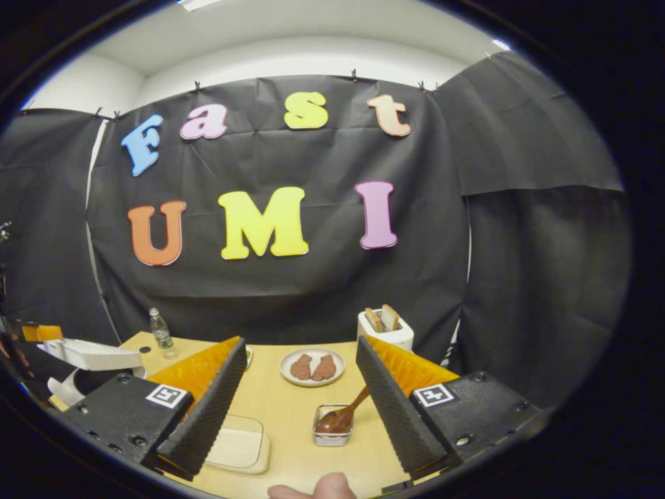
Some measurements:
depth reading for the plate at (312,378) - 0.53 m.
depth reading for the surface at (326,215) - 0.89 m.
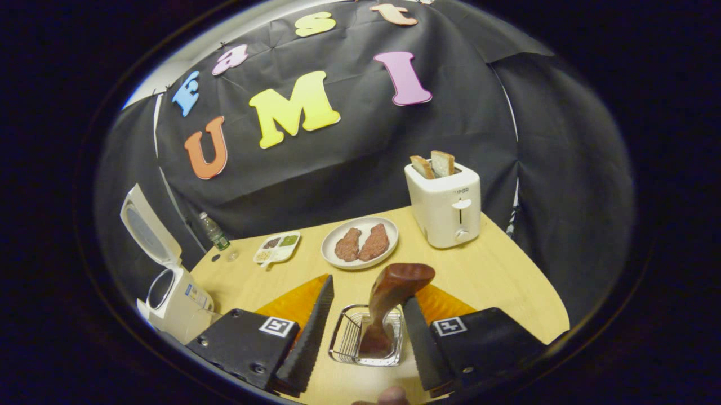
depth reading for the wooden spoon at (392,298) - 0.10 m.
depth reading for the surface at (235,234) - 0.76 m.
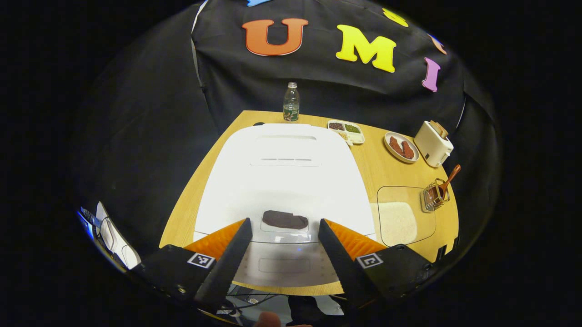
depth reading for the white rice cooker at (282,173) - 0.21 m.
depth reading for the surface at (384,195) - 0.36 m.
